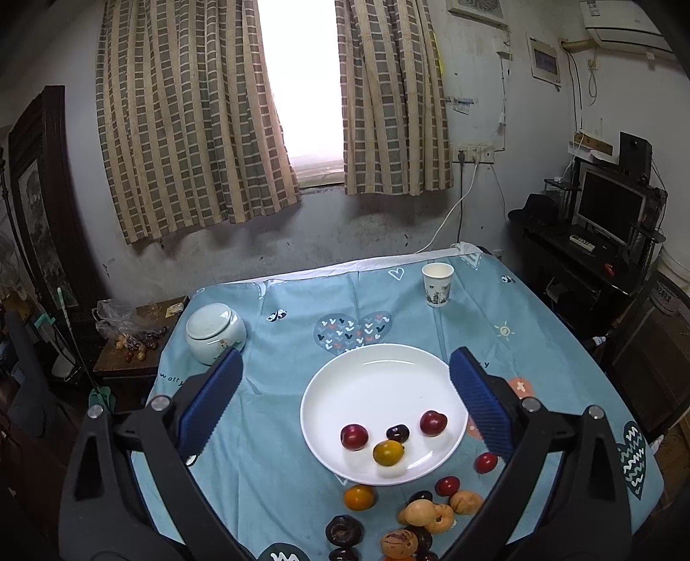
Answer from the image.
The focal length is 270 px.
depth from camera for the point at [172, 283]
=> 117.8 centimetres
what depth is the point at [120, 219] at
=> 88.7 centimetres
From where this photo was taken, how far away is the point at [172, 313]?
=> 106.5 centimetres
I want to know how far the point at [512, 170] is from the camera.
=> 112.0 centimetres
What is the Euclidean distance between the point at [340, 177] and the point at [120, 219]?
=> 106.0 centimetres
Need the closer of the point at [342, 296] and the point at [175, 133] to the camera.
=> the point at [342, 296]
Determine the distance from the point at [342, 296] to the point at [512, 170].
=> 117.7 centimetres
